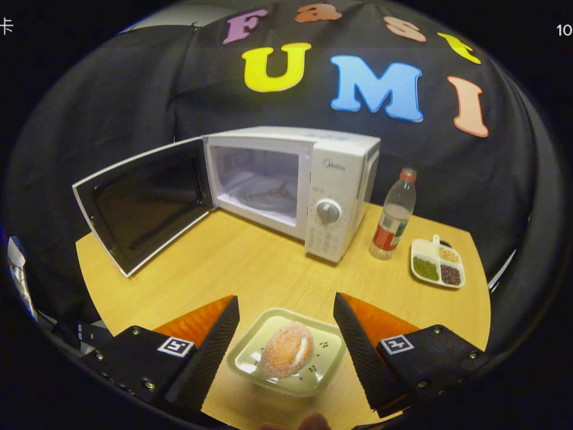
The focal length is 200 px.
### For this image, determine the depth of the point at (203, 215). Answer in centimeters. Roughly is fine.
50

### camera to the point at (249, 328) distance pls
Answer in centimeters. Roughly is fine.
22

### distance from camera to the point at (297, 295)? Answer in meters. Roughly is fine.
0.29

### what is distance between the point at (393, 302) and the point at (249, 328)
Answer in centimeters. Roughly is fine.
24

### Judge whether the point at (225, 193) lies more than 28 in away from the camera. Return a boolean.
False

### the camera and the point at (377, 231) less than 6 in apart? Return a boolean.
False

